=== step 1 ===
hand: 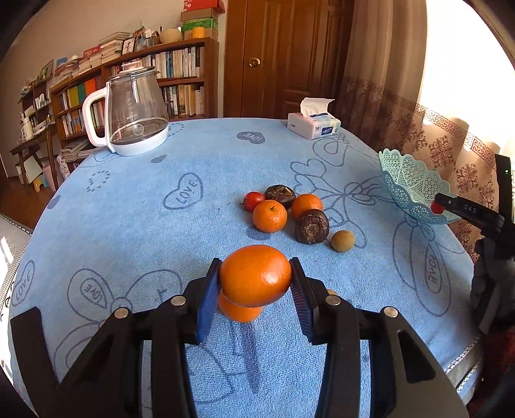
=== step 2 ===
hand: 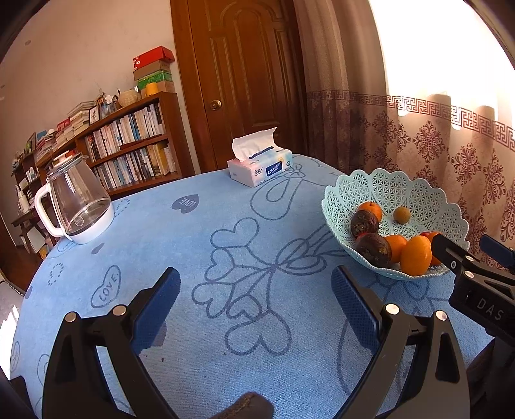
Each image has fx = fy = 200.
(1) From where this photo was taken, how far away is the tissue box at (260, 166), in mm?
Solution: approx. 407mm
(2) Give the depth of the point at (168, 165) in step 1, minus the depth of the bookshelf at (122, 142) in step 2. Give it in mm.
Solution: -743mm
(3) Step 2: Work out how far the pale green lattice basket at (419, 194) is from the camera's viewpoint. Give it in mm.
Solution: approx. 242mm
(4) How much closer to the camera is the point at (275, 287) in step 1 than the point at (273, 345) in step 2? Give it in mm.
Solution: 51mm
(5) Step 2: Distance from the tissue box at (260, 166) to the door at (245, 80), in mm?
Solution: approx. 1018mm
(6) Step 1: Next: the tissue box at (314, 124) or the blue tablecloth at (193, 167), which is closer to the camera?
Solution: the blue tablecloth
